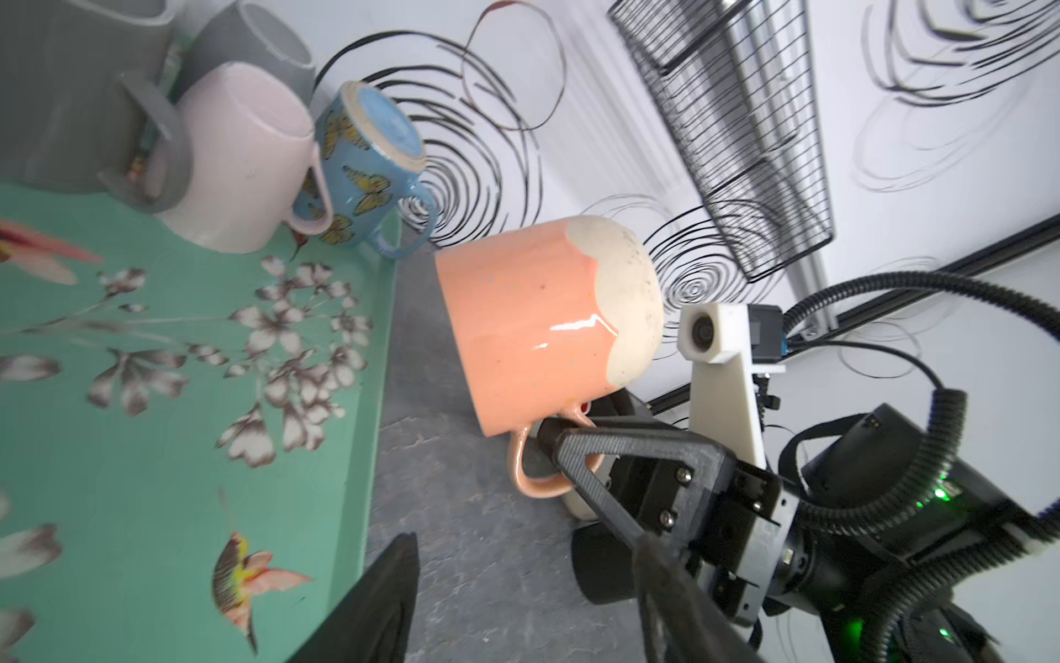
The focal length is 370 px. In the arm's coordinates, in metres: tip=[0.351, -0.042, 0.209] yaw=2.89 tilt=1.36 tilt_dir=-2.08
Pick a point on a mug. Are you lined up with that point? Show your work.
Mug: pixel (550, 291)
Going straight down, the gripper lands at: (219, 645)
Offset right in the picture ≈ 0.002 m
Offset up in the picture ≈ 0.088 m
Picture right, in the arm's axes = (cos(yaw), sin(yaw)) = (cos(2.89), sin(2.89)) = (-0.969, 0.249)
Picture up, in the arm's axes = (-sin(yaw), cos(yaw)) = (-0.249, -0.969)
Move = offset right × picture right + offset up × picture up = 0.002 × (-0.969, 0.249) + 0.088 × (-0.249, -0.969) = (-0.024, -0.085) m
Goal = tip + move = (0.351, -0.042) + (-0.024, -0.085) = (0.327, -0.127) m
Distance to move = √((-0.024)² + (-0.085)²) = 0.088 m
Lined up (within 0.02 m)? 0.088 ≥ 0.02, so no
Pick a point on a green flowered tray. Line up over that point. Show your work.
Green flowered tray: pixel (193, 374)
Going straight down, the gripper lands at: (219, 645)
Offset right in the picture ≈ -0.075 m
Offset up in the picture ≈ 0.117 m
Picture right, in the arm's axes = (cos(yaw), sin(yaw)) = (cos(2.89), sin(2.89)) = (-0.969, 0.249)
Picture up, in the arm's axes = (-sin(yaw), cos(yaw)) = (-0.249, -0.969)
Move = offset right × picture right + offset up × picture up = -0.075 × (-0.969, 0.249) + 0.117 × (-0.249, -0.969) = (0.044, -0.132) m
Goal = tip + move = (0.351, -0.042) + (0.044, -0.132) = (0.395, -0.174) m
Distance to move = √(0.044² + (-0.132)²) = 0.139 m
Lined up already (within 0.02 m)? 0.139 ≥ 0.02, so no
